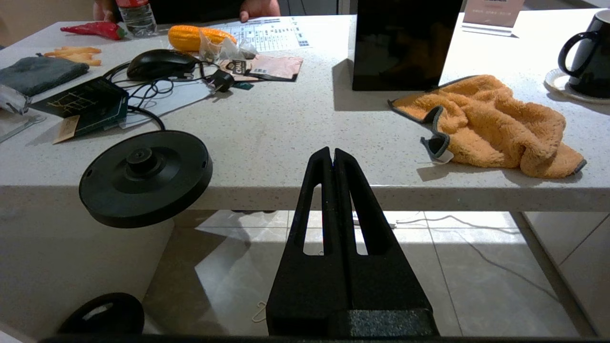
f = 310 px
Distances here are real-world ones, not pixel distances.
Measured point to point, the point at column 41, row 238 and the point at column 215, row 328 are 61.9 cm apart.
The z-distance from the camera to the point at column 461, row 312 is 109.4 cm.
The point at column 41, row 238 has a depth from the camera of 75.9 cm.
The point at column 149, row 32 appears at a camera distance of 70.7 cm.
